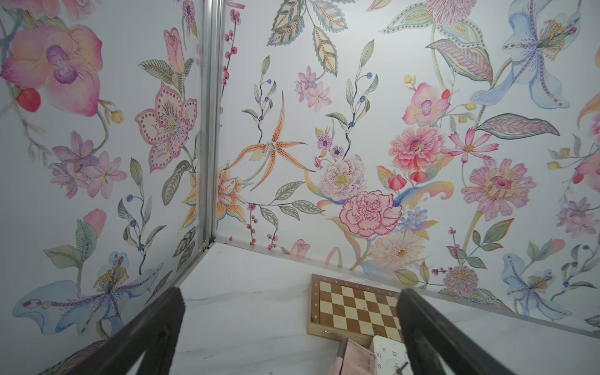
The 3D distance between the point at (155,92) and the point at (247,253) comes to 40.5cm.
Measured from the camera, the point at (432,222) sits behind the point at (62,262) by 25.6cm.
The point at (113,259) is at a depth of 37.3cm.
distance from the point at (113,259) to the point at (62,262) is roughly 8.0cm
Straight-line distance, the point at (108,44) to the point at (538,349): 95.8cm.
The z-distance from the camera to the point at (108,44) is 29.3cm.
